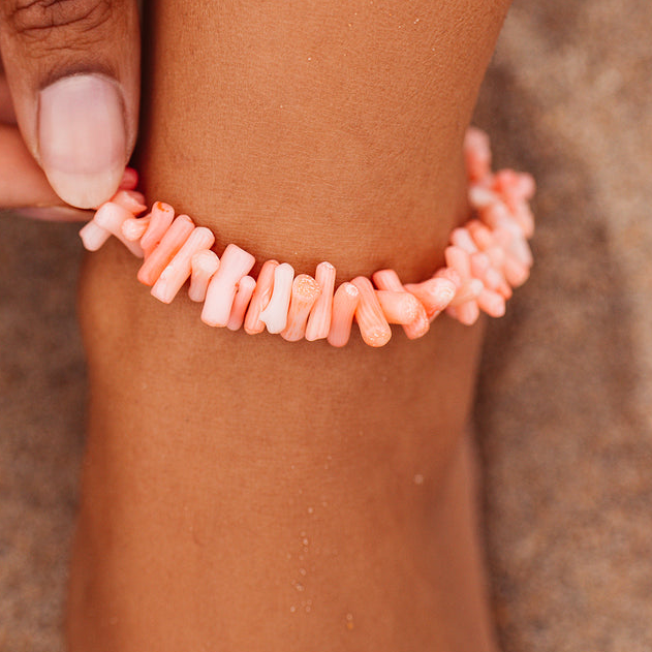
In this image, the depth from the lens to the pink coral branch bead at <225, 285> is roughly 17.8 cm.
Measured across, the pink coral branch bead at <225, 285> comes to 0.4 cm.
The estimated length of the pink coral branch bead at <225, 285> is 1.2 cm.
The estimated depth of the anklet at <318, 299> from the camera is 18.1 cm.
